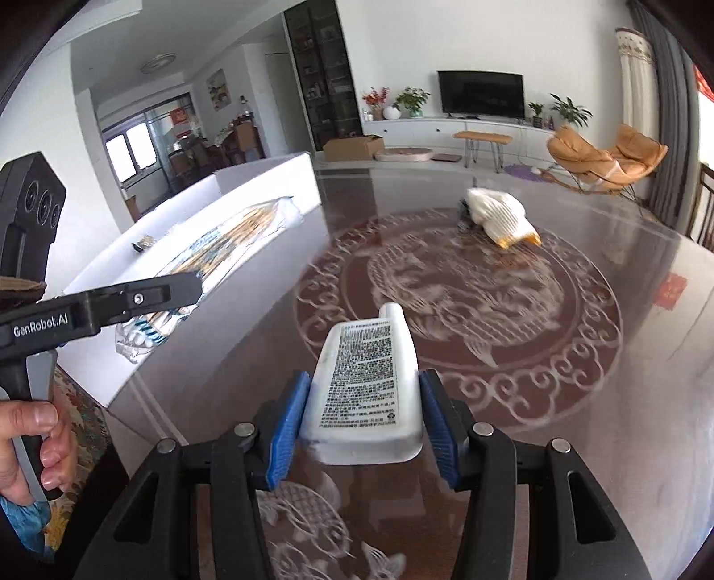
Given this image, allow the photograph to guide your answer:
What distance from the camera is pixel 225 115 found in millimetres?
3749

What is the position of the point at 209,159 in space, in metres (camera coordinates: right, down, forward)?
(-2.610, -2.527, 3.700)

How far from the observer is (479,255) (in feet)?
0.956

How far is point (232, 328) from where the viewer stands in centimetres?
27.3

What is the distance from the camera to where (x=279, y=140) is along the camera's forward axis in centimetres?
407.0

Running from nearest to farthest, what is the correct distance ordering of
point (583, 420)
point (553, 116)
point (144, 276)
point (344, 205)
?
point (583, 420)
point (144, 276)
point (344, 205)
point (553, 116)

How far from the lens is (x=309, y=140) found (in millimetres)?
3500

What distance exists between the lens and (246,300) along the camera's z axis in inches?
11.93

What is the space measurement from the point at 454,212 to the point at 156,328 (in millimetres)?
438

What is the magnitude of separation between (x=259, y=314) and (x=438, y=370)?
0.627 feet

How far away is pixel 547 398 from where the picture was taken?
0.157 meters

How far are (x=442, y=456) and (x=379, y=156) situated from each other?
2.982 meters

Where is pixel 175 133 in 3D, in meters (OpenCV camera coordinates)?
(-3.817, -3.552, 3.822)

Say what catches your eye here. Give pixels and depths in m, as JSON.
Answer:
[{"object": "white bottle", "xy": [366, 384], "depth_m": 0.112}, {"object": "table", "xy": [580, 357], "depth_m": 0.171}]

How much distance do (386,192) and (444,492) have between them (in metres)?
0.467

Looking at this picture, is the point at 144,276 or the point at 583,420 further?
the point at 144,276

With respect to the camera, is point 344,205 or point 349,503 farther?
point 344,205

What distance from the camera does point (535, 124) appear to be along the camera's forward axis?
1836 millimetres
